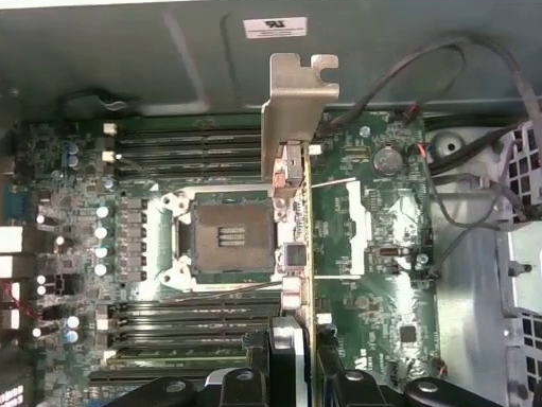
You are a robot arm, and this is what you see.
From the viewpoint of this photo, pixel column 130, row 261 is two hundred ninety-two millimetres away.
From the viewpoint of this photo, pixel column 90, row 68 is two hundred forty-seven millimetres away.
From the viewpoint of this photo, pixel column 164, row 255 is two hundred ninety-seven millimetres away.
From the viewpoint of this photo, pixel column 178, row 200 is three hundred one millimetres away.
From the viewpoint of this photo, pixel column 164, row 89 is two hundred seventy-seven millimetres away.
